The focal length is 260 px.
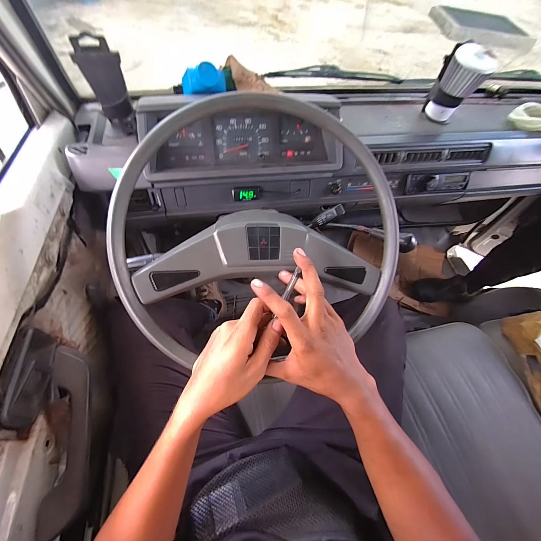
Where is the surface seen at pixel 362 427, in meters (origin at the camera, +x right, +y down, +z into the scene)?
(0.116, 0.197, 0.322)

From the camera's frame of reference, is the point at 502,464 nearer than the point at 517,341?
Yes

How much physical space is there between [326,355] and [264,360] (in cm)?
7.5

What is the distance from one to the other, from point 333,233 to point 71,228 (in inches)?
37.63

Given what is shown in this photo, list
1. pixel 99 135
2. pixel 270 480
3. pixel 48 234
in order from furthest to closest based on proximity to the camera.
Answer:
1. pixel 99 135
2. pixel 48 234
3. pixel 270 480

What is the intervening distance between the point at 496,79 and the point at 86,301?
1.167m

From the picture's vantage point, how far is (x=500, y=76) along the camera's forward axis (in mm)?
711

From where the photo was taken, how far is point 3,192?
0.371 metres

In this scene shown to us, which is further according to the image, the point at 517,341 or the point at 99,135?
the point at 517,341

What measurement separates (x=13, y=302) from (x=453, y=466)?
79.0 centimetres

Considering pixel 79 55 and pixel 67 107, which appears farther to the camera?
pixel 67 107

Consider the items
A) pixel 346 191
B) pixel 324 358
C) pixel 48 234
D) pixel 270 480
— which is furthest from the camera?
pixel 346 191

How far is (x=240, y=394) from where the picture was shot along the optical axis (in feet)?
0.960

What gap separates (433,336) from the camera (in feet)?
2.006

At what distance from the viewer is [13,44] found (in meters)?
0.377

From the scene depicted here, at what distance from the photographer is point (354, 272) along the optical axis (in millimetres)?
384

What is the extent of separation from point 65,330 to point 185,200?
0.339 metres

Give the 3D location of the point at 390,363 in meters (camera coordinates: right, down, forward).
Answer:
(0.238, 0.184, 0.508)

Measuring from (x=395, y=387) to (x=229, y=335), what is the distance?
0.387 metres

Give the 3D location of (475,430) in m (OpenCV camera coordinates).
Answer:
(0.427, 0.334, 0.533)

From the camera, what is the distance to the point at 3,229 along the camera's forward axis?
1.091 feet

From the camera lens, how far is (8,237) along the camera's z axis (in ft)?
1.110

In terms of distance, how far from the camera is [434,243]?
1.323 metres
